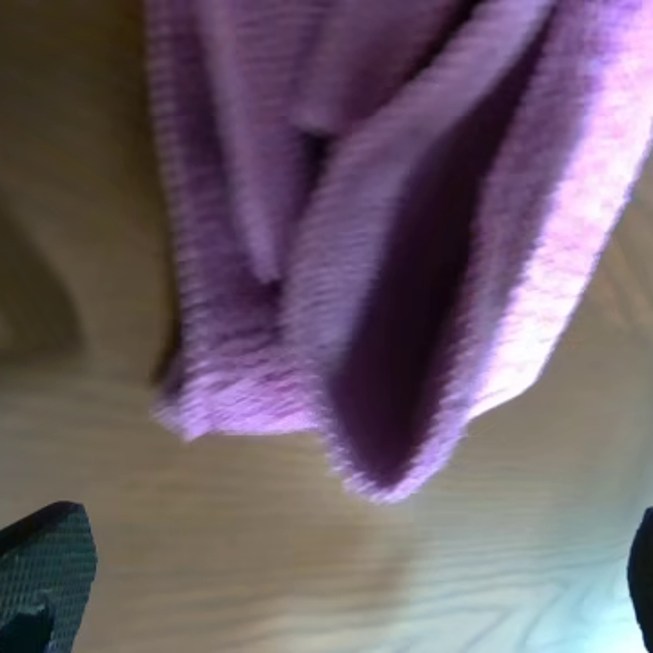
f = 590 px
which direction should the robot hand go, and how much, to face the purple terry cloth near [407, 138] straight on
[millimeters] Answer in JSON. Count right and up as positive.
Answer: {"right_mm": 10, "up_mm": 57}
